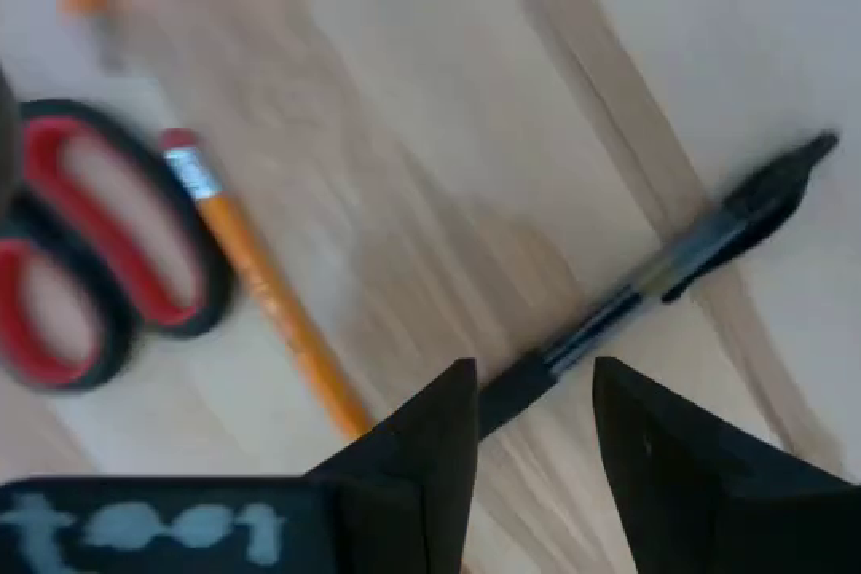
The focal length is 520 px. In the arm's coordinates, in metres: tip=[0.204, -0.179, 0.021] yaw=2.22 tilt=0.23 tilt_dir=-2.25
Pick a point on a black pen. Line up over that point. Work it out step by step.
Black pen: pixel (665, 287)
Going straight down, the gripper lands at: (537, 349)
Error right in the image ≈ 0.032 m
Error up in the image ≈ 0.017 m
Image right, in the arm's axes = (cos(yaw), sin(yaw)) = (cos(2.22), sin(2.22)) = (-0.605, 0.797)
Image up, in the arm's axes = (-sin(yaw), cos(yaw)) = (-0.797, -0.605)
Move = error right × image right + error up × image up = 0.032 × (-0.605, 0.797) + 0.017 × (-0.797, -0.605) = (-0.033, 0.015) m
New position = tip + move = (0.204, -0.179) + (-0.033, 0.015) = (0.171, -0.164) m
Length of the move = √((-0.033)² + 0.015²) = 0.036 m
Lined up already (within 0.02 m)? 0.036 ≥ 0.02, so no
